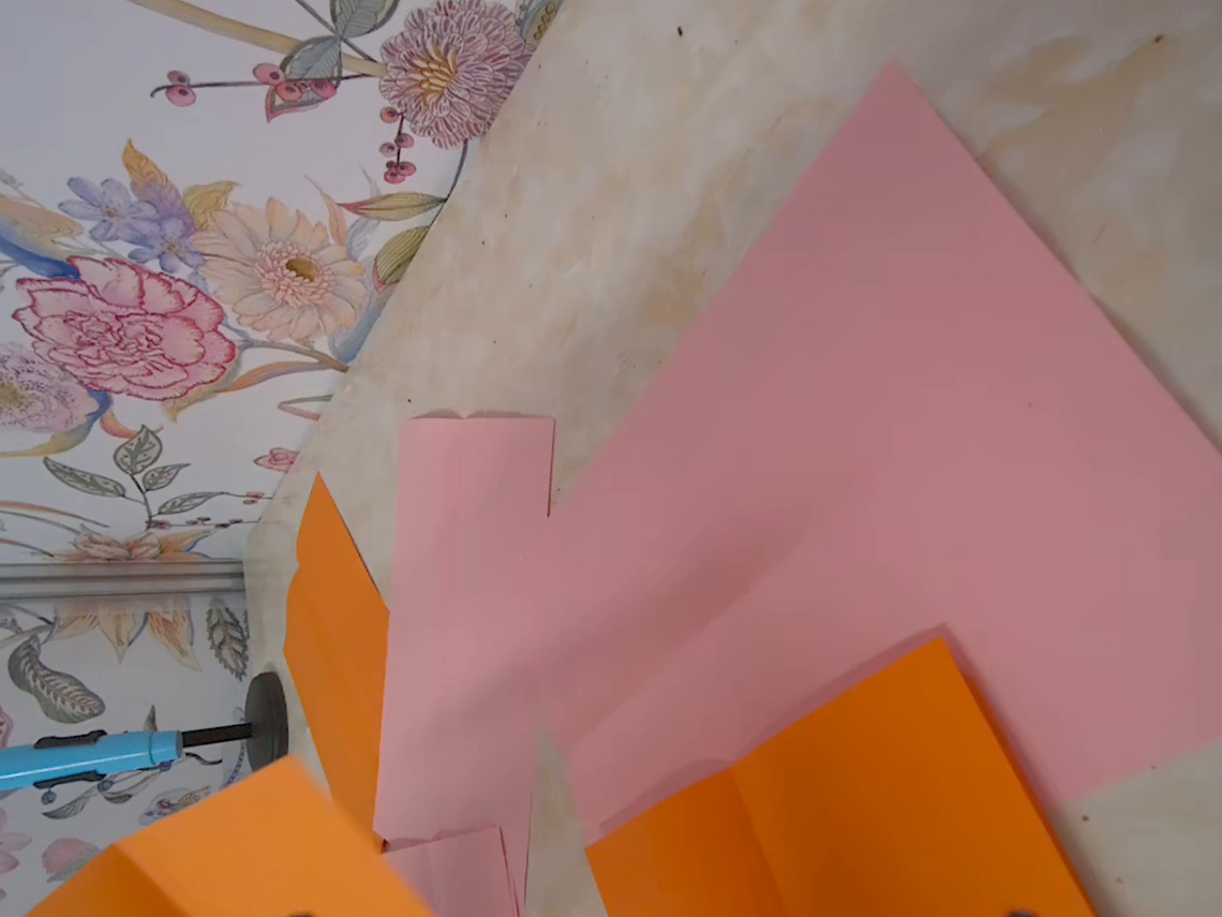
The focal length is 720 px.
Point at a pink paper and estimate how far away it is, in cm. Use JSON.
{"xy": [470, 467], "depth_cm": 45.5}
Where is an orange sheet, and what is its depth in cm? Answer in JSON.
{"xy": [813, 891], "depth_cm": 25.3}
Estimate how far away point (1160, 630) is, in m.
0.18
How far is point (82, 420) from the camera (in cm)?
59.2
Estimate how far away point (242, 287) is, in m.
0.51
